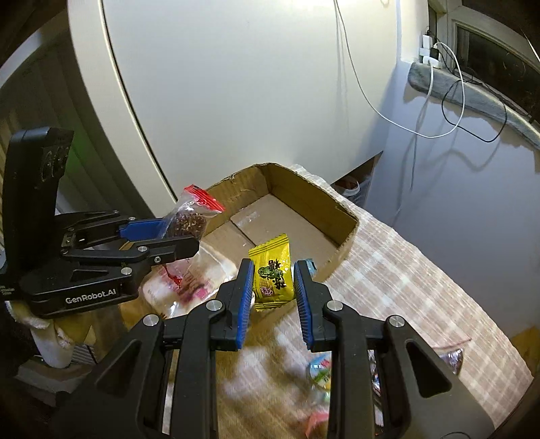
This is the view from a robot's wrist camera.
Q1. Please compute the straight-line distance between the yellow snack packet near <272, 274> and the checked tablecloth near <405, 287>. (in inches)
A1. 7.5 in

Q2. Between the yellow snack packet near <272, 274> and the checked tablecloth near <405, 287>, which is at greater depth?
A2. the checked tablecloth

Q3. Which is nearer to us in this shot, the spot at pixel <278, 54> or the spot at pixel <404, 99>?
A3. the spot at pixel <278, 54>

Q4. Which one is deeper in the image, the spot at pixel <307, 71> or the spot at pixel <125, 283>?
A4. the spot at pixel <307, 71>

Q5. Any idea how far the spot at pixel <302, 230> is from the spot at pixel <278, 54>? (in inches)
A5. 10.2 in

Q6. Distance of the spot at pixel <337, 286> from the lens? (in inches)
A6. 8.7 in

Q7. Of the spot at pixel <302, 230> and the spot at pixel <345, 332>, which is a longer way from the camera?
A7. the spot at pixel <302, 230>

